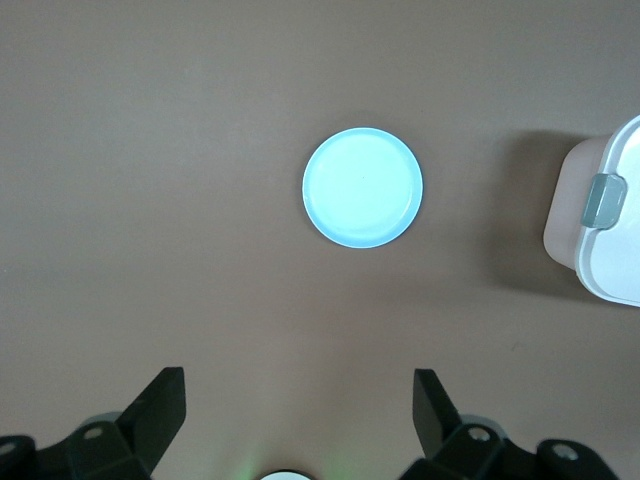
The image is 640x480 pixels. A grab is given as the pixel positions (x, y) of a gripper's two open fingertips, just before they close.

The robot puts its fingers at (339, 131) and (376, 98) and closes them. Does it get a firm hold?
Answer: No

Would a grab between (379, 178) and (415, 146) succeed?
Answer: Yes

